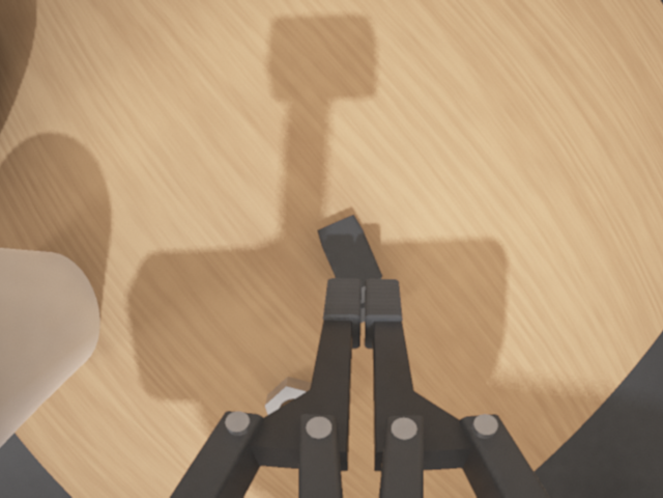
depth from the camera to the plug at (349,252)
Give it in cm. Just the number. 13.3
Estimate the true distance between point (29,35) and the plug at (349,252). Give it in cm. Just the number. 17.9
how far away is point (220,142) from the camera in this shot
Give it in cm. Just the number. 13.7
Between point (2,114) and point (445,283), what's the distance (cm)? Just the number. 20.8
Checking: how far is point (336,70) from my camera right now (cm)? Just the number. 13.8
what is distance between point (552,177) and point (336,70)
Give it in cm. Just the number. 9.8
